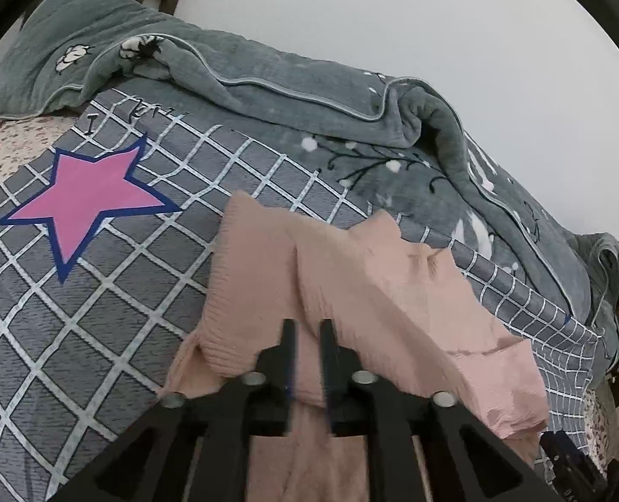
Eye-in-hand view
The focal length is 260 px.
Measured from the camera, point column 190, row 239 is 7.5 inches away.
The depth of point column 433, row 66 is 19.8 inches.
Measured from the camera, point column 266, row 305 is 6.0 inches away.
